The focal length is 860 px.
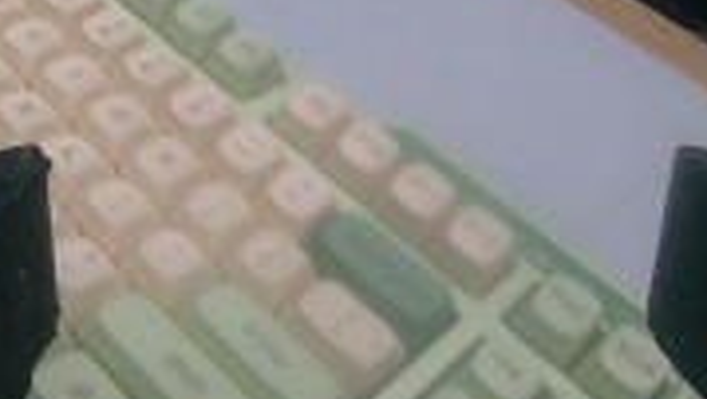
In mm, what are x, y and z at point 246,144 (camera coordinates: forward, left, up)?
(222, 28, 14)

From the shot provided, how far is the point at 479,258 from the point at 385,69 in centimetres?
13.7

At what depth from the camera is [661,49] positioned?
44.5cm

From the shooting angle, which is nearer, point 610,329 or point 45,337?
point 45,337

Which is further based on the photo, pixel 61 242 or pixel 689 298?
pixel 61 242

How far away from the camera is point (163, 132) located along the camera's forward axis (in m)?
0.224

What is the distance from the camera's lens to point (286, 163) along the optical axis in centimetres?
22.4

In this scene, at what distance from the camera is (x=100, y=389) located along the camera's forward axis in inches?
6.51

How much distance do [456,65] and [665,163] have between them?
0.091m

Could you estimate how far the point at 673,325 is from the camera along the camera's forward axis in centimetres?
10.0

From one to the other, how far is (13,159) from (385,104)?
233 mm

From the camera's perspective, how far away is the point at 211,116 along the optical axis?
225 mm

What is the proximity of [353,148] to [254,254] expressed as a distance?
4.6 cm

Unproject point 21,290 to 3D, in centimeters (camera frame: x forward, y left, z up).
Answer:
(8.6, 3.4, -0.9)

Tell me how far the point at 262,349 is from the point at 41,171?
9.9 cm

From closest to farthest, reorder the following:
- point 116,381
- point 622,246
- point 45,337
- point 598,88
point 45,337
point 116,381
point 622,246
point 598,88

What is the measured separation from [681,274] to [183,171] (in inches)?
5.43

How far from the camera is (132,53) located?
237mm

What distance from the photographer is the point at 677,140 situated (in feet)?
1.198

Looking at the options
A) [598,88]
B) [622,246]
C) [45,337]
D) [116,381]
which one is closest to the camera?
[45,337]

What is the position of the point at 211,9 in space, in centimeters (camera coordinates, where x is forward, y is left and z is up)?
(25.3, 4.3, 5.7)

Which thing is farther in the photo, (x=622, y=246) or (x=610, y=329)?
(x=622, y=246)

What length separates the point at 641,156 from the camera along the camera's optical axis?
34.8 centimetres
